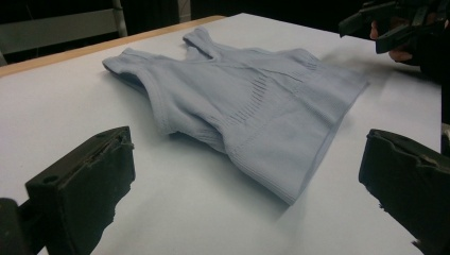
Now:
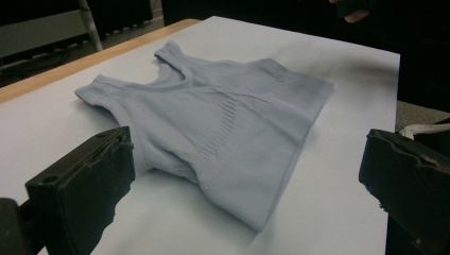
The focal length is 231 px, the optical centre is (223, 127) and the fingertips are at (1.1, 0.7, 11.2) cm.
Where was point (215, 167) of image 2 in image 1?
[244, 134]
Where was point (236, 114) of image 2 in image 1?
[266, 89]
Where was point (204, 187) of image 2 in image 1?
[231, 151]
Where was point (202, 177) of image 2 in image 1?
[229, 142]
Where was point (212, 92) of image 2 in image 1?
[242, 68]
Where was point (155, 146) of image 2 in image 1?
[180, 108]
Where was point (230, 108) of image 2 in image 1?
[261, 84]
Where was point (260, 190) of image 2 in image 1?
[292, 164]
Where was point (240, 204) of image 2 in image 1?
[270, 172]
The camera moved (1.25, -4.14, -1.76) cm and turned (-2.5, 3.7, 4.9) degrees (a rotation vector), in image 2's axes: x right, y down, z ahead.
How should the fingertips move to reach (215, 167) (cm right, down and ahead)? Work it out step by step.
Match in image 1: (244, 134)
Lens distortion: small
With the camera's turn undone = (244, 134) rotated by (2.5, -3.7, -4.9) degrees = (229, 123)
Shift in y = 123 - 167 = -44 px
Pixels from centre = 123 - 127 = -4 px
Depth = (focal length * move down - pixels from centre * move ahead) / shift = (231 * (-4.14) - (-4) * (-1.76)) / (-44) = (-956.34 - 7.04) / (-44) = -963.38 / (-44) = 21.9 cm
Right of the camera = (x - centre x) * depth / focal length = (215 - 223) * 21.9 / 231 = -0.8 cm
Down from the camera = (y - centre y) * depth / focal length = (167 - 127) * 21.9 / 231 = 3.8 cm
Offset = (right, down, depth) - fingertips = (-0.8, 3.8, 21.9) - (1.1, 0.7, 11.2) = (-1.9, 3.1, 10.7) cm
Is that point where the fingertips would close? no
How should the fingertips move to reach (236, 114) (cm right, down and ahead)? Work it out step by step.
Match in image 1: (266, 89)
Lens distortion: small
With the camera's turn undone = (266, 89) rotated by (2.5, -3.7, -4.9) degrees = (247, 76)
Shift in y = 76 - 114 = -38 px
Pixels from centre = 76 - 127 = -51 px
Depth = (focal length * move down - pixels from centre * move ahead) / shift = (231 * (-4.14) - (-51) * (-1.76)) / (-38) = (-956.34 - 89.76) / (-38) = -1046.1 / (-38) = 27.5 cm
Right of the camera = (x - centre x) * depth / focal length = (236 - 223) * 27.5 / 231 = 1.5 cm
Down from the camera = (y - centre y) * depth / focal length = (114 - 127) * 27.5 / 231 = -1.5 cm
Offset = (right, down, depth) - fingertips = (1.5, -1.5, 27.5) - (1.1, 0.7, 11.2) = (0.4, -2.2, 16.3) cm
Is that point where the fingertips would close? no
